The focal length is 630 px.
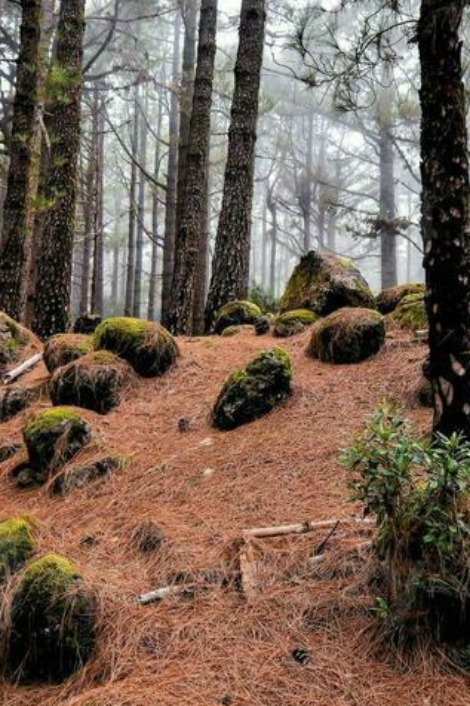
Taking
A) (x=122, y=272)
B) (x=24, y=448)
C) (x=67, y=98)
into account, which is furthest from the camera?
(x=122, y=272)

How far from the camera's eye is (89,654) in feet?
8.46

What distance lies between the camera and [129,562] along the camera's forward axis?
3134 mm

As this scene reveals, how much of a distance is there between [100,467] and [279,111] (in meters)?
23.5

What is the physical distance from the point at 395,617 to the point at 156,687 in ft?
2.78

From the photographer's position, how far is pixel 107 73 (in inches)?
449

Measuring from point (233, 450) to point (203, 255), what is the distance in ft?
26.3

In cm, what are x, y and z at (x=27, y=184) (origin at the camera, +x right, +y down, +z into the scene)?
(-250, -206, 737)

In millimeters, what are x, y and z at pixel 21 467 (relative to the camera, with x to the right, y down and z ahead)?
(-1397, 708, 4318)

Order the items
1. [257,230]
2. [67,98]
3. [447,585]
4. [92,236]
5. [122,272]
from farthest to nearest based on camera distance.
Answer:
[257,230] > [122,272] > [92,236] > [67,98] > [447,585]

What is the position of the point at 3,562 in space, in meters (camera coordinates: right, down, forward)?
(-1.00, 0.87, 2.92)

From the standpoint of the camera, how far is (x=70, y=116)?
293 inches

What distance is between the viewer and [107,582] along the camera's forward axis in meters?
2.91

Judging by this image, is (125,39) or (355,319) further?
(125,39)

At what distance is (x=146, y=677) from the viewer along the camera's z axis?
238 centimetres

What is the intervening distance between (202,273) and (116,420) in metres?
7.31

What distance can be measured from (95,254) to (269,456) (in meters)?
13.2

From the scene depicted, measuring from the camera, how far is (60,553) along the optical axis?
10.8 feet

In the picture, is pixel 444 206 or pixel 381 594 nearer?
pixel 381 594

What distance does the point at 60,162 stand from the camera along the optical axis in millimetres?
7308

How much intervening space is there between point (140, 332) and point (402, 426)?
133 inches

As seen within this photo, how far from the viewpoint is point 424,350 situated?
4.85 meters

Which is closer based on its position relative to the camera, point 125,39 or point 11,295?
point 11,295
